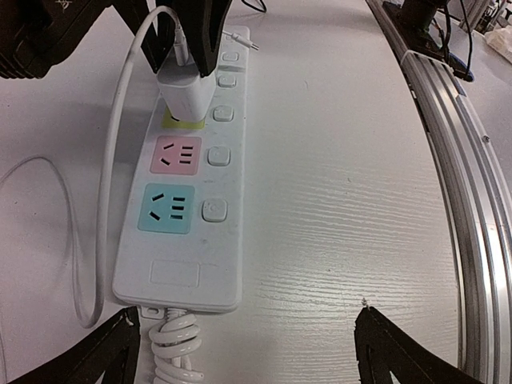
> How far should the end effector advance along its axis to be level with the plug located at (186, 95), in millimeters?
105mm.
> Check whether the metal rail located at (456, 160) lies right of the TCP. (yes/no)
Yes.
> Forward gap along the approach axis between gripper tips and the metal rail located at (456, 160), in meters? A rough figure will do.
0.17m.
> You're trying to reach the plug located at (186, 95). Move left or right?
Left.
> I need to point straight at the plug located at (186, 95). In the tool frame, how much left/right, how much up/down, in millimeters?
38mm left, 71mm up.
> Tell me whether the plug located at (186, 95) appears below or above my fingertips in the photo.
Above.
